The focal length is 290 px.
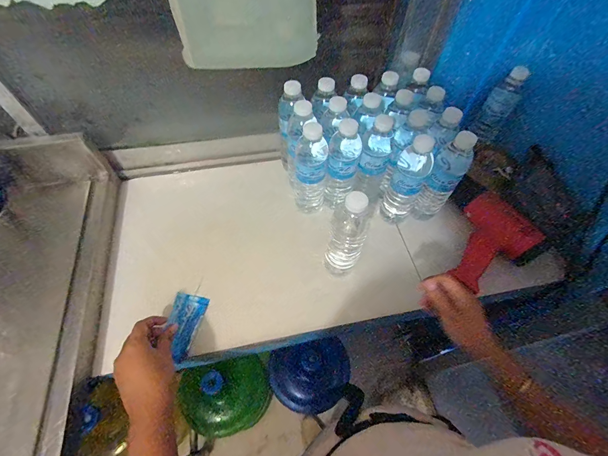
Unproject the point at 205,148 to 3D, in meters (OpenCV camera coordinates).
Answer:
(-0.223, -0.181, 0.657)

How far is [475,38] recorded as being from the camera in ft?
1.76

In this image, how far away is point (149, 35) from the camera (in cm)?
47.2

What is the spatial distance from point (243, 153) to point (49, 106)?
0.35 metres

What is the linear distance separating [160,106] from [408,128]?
48.9 centimetres

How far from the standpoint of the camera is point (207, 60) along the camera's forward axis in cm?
52.2

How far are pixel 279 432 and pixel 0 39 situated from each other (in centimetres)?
132.9

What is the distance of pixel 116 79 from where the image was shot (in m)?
0.52

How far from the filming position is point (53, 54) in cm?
46.5

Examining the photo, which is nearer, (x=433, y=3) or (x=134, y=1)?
(x=134, y=1)

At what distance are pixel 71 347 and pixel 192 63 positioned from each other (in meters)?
0.50

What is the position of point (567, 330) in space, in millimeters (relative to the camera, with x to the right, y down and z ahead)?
(377, 147, 415)

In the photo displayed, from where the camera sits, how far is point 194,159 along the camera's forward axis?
0.67 metres

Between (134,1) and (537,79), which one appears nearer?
(134,1)

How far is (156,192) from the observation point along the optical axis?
0.68 meters

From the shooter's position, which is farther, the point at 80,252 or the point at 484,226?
the point at 484,226

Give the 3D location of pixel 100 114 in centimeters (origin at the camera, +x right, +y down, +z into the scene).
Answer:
(-39.1, -21.7, 55.5)

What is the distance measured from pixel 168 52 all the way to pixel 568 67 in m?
0.63

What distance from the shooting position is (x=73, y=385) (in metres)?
0.41

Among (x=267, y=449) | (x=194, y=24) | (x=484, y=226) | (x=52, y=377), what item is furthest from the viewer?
(x=267, y=449)

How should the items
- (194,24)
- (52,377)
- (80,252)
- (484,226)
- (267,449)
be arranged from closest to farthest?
1. (52,377)
2. (194,24)
3. (80,252)
4. (484,226)
5. (267,449)

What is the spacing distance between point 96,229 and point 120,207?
0.08m

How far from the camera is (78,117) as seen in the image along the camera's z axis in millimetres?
546
